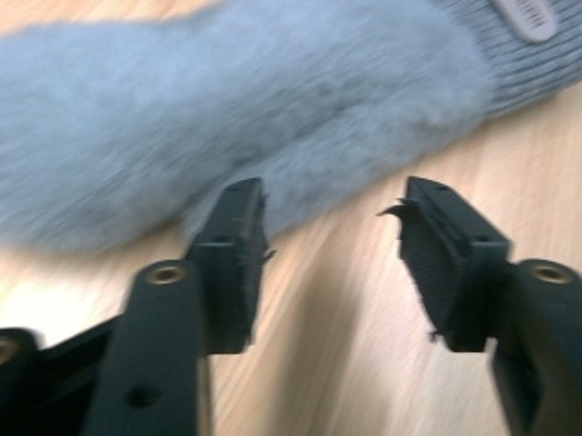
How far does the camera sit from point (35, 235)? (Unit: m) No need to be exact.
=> 0.11
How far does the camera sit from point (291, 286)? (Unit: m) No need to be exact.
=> 0.13
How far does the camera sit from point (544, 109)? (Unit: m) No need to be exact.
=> 0.16
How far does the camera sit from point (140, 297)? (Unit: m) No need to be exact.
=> 0.07
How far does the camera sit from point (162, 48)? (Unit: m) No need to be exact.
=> 0.12
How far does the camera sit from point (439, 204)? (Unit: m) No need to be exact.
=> 0.09
